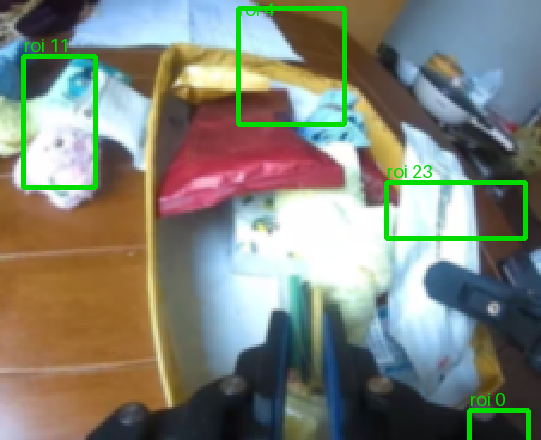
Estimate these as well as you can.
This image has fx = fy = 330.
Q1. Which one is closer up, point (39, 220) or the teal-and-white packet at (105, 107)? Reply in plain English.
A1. Point (39, 220), by the look of it.

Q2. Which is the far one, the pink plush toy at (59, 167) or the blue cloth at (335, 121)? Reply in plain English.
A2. The blue cloth is further.

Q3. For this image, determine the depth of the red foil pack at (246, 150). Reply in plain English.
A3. Close to 15.2 centimetres.

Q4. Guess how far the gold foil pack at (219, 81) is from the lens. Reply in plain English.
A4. Roughly 20.3 centimetres.

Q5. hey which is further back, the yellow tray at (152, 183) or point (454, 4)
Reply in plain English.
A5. Point (454, 4) is further.

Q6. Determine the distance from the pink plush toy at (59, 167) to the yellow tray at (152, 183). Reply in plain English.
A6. About 7.1 centimetres apart.

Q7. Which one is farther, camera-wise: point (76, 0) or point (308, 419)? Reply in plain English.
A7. I'd go with point (76, 0).

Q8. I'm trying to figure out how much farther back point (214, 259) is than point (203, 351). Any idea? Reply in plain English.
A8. Estimated 3.3 centimetres.

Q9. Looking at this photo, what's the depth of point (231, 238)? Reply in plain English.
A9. 18.3 centimetres, roughly.

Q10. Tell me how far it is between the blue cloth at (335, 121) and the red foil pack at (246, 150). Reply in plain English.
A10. I get 9.2 centimetres.

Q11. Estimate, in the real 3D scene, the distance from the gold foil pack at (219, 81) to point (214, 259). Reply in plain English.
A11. 11.4 centimetres

